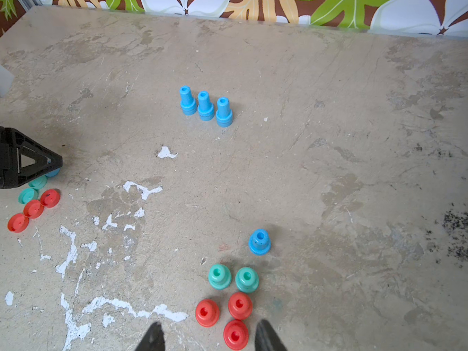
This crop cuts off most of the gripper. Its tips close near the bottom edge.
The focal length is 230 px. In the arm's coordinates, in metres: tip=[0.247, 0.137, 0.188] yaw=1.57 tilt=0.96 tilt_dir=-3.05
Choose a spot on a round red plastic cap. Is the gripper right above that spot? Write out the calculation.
Round red plastic cap: at (207, 312)
Spot straight below the gripper: (229, 334)
Gap right in the picture ≈ -0.020 m
Gap up in the picture ≈ 0.018 m
Picture right, in the arm's axes = (cos(yaw), sin(yaw)) = (cos(1.57), sin(1.57)) = (0.001, 1.000)
Picture up, in the arm's axes = (-sin(yaw), cos(yaw)) = (-1.000, 0.001)
Move = gap right * picture right + gap up * picture up = -0.020 * (0.001, 1.000) + 0.018 * (-1.000, 0.001) = (-0.018, -0.020) m
Goal = tip + move = (0.247, 0.137) + (-0.018, -0.020) = (0.229, 0.117) m
Distance to move = sqrt((-0.018)^2 + (-0.020)^2) = 0.027 m
Lined up (within 0.02 m)? 0.027 >= 0.02, so no
